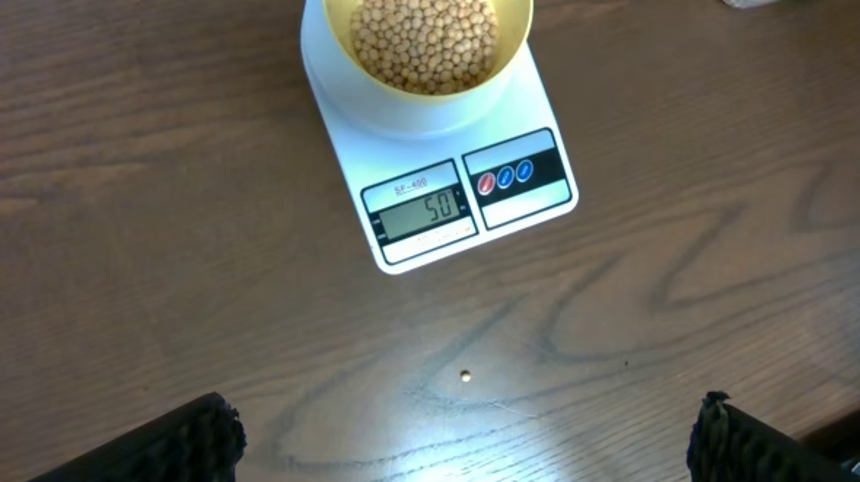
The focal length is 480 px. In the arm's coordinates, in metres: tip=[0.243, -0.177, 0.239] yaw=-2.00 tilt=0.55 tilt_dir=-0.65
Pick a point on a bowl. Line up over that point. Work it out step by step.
Bowl: pixel (519, 24)
Spot straight below the gripper: (423, 335)
Gap right in the picture ≈ 0.052 m
Gap up in the picture ≈ 0.192 m
Picture right, in the arm's axes = (cos(yaw), sin(yaw)) = (cos(-2.00), sin(-2.00)) = (-0.416, -0.909)
Picture up, in the arm's axes = (-sin(yaw), cos(yaw)) = (0.909, -0.416)
Move = gap right × picture right + gap up × picture up = 0.052 × (-0.416, -0.909) + 0.192 × (0.909, -0.416) = (0.153, -0.127) m
Target = tip + move = (0.243, -0.177) + (0.153, -0.127) = (0.396, -0.304) m
Length of the move = √(0.153² + (-0.127)²) = 0.199 m
Lined up before moving (within 0.02 m)? 0.199 ≥ 0.02, so no
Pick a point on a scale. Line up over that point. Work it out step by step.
Scale: pixel (458, 174)
Spot straight below the gripper: (423, 335)
Gap right in the picture ≈ 0.021 m
Gap up in the picture ≈ 0.113 m
Picture right, in the arm's axes = (cos(yaw), sin(yaw)) = (cos(-2.00), sin(-2.00)) = (-0.416, -0.909)
Picture up, in the arm's axes = (-sin(yaw), cos(yaw)) = (0.909, -0.416)
Move = gap right × picture right + gap up × picture up = 0.021 × (-0.416, -0.909) + 0.113 × (0.909, -0.416) = (0.094, -0.066) m
Target = tip + move = (0.243, -0.177) + (0.094, -0.066) = (0.337, -0.243) m
Length of the move = √(0.094² + (-0.066)²) = 0.115 m
Lined up before moving (within 0.02 m)? 0.115 ≥ 0.02, so no
